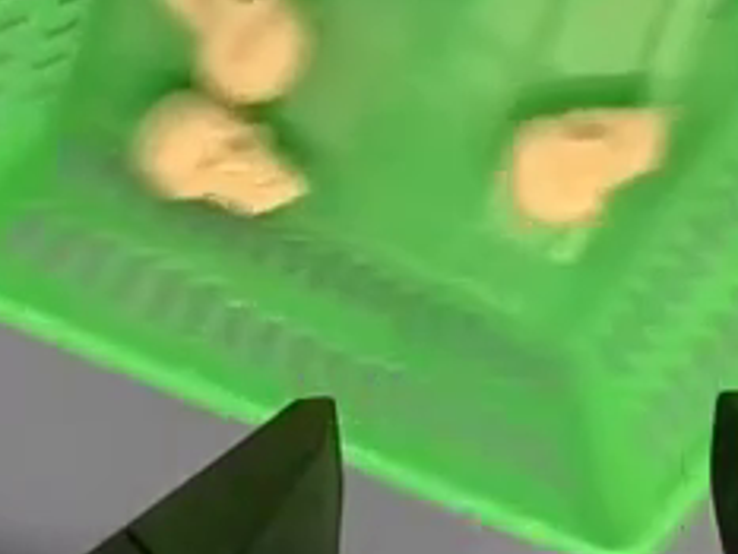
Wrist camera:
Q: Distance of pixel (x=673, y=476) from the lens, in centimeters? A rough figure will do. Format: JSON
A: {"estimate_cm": 19}
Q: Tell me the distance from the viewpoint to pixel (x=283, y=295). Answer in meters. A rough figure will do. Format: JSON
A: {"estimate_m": 0.21}
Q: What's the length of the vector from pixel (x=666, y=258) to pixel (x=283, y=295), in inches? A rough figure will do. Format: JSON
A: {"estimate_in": 3}
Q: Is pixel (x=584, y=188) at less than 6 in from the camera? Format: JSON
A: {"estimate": false}
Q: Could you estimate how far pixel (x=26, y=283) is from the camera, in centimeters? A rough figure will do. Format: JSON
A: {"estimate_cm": 18}
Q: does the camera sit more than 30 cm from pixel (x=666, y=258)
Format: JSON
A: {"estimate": false}
